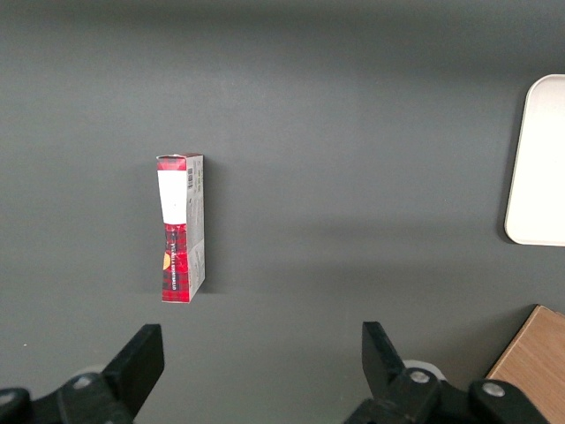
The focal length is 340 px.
Camera-to-point at 331,75 range (millimetres)? A rough figure will do. Number only. Answer: 498
Depth to the point at 215,374, please. Use millimetres. A rough figure will do. Number only. Answer: 591
I'd like the distance from the camera to the point at 235,184. Use millimetres. A rough figure will do. Number only. Answer: 529
How far does the point at 143,263 lie from the point of view of this shot (millimetres)? A rough figure will do. Number only. Answer: 553
Give the depth of the point at 335,213 relative to the camera. Use millimetres. A rough figure will do. Number only. Answer: 538
So how far is the point at 324,124 from the point at 19,242 (millimetres)? A rough figure will do. Number only. Answer: 515
